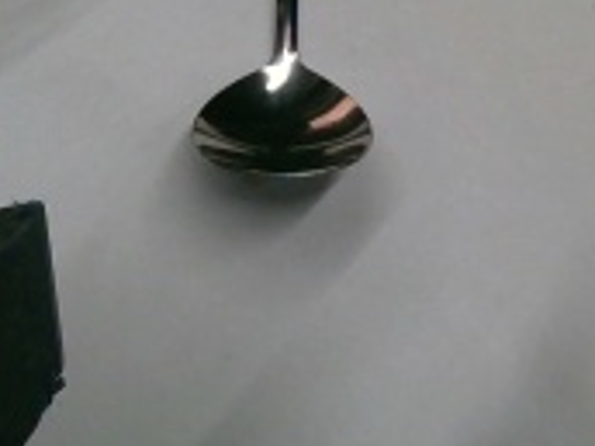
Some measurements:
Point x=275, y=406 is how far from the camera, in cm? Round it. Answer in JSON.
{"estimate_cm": 13}
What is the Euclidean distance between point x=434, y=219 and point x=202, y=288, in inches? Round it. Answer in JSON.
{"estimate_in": 2}
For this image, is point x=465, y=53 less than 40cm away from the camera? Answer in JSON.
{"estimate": true}
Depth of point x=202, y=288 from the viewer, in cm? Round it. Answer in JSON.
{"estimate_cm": 15}
